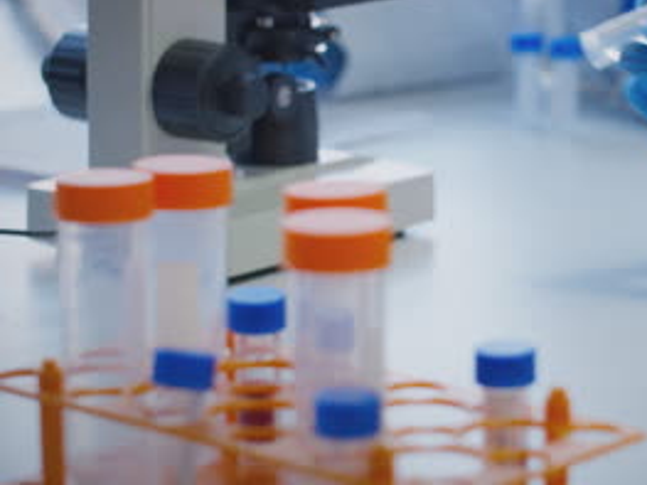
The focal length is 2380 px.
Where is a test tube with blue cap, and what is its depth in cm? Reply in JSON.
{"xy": [257, 345], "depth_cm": 87.2}
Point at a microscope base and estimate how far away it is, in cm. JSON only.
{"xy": [269, 210], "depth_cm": 112.1}
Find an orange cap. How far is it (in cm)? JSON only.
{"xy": [335, 240], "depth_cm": 76.3}
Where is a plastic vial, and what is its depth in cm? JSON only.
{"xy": [335, 299], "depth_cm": 78.0}
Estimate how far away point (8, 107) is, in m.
1.406
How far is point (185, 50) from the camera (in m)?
1.069
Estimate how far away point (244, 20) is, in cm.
115.0
